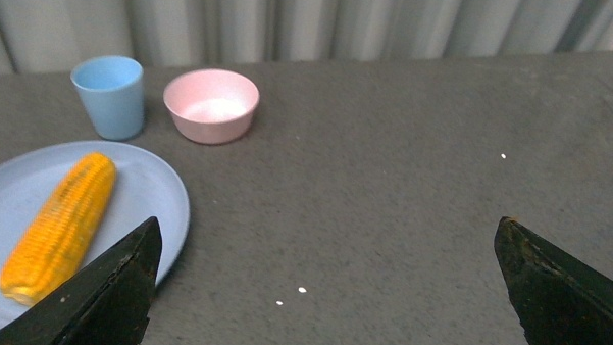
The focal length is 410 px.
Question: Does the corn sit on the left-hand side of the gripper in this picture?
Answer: Yes.

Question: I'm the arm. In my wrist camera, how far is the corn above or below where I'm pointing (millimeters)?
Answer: 170 millimetres down.

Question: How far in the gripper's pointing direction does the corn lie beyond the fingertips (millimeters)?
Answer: 150 millimetres.

